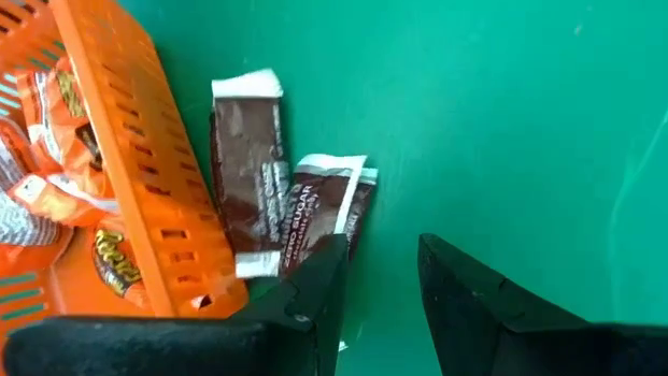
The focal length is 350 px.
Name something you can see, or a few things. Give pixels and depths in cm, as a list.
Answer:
- orange basket [119,155]: 9.2 cm

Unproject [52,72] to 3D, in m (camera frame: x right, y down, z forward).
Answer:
(-0.107, -0.044, 0.132)

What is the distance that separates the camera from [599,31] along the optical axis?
11.4 centimetres

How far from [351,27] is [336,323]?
110mm

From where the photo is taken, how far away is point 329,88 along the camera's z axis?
0.136 metres

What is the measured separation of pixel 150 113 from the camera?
0.122m

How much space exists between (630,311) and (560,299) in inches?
0.77

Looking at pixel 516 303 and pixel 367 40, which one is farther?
pixel 367 40

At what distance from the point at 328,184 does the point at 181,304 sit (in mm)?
62

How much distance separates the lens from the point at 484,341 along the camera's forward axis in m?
0.063

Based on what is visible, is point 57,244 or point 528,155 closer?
point 528,155

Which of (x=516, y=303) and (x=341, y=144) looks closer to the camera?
(x=516, y=303)

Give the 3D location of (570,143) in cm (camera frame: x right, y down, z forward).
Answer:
(7.9, -1.5, 11.4)

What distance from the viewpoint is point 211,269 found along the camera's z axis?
113 millimetres

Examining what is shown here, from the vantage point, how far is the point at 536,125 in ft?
0.383

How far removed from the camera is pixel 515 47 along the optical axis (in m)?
0.120

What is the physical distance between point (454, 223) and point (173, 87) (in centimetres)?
13.0

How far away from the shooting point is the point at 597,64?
0.373ft
